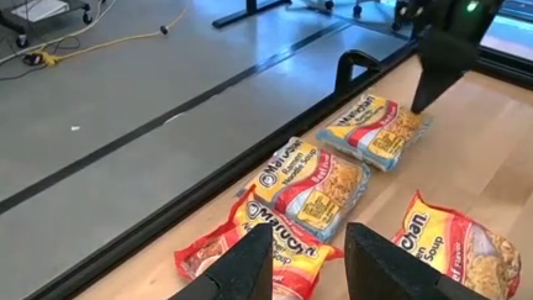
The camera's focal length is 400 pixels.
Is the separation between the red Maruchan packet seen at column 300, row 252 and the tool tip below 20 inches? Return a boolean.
true
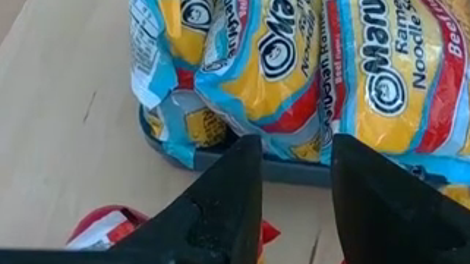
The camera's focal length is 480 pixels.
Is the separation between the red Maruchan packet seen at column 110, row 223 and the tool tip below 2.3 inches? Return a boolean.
false
